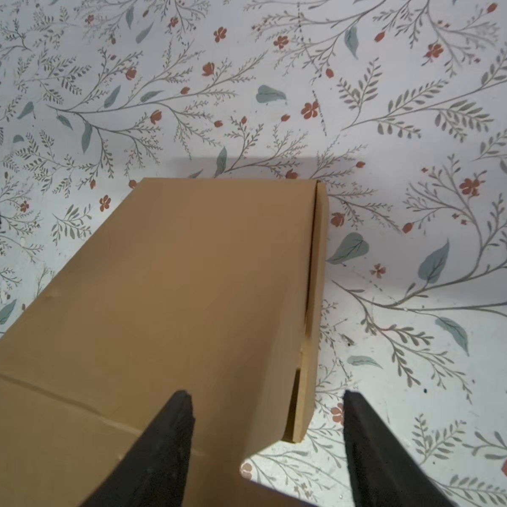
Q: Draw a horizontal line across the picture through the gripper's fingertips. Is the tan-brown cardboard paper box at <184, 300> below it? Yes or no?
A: No
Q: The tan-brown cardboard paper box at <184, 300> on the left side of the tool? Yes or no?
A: Yes
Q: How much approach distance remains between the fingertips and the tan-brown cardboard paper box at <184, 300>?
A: 59 millimetres
